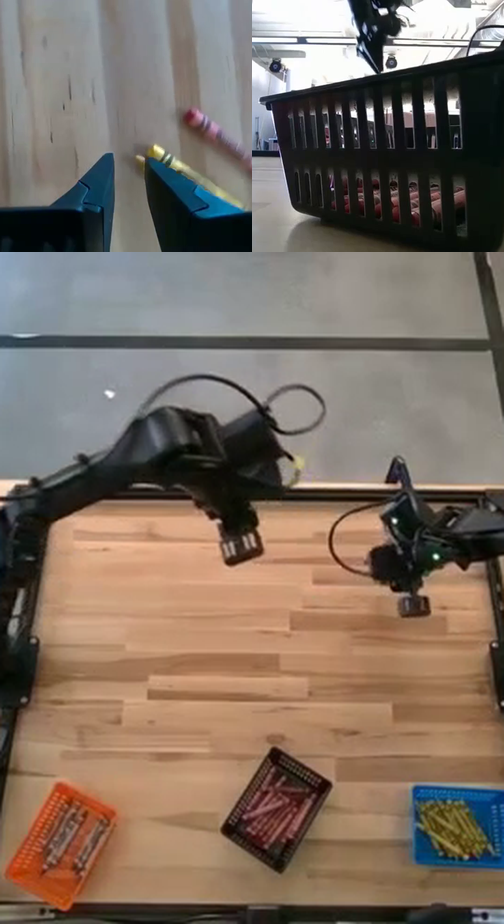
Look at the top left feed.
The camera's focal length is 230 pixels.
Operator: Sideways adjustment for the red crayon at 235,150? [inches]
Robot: 2.7 in to the right
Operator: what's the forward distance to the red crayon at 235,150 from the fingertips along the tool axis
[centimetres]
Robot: 3.8 cm
